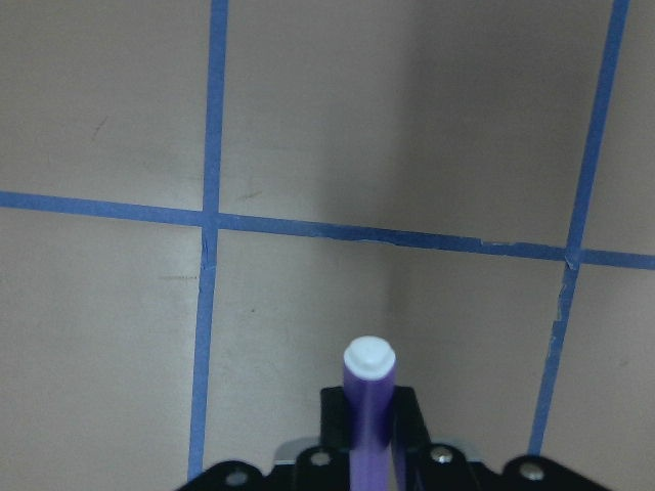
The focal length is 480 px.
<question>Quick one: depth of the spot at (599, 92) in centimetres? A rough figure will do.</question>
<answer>29</answer>
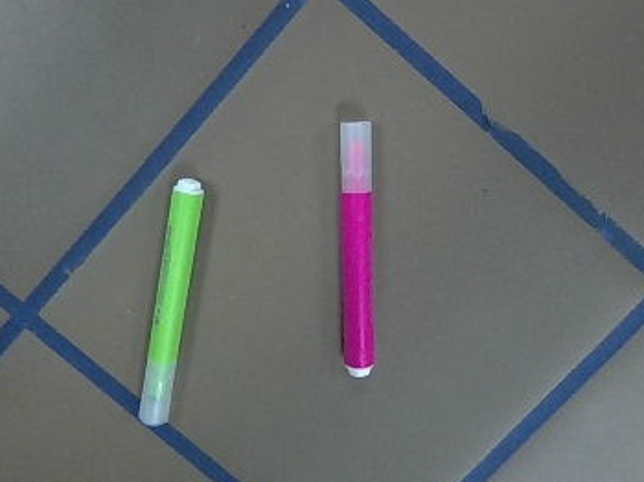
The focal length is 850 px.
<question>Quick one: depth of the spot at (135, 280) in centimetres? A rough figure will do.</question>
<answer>45</answer>
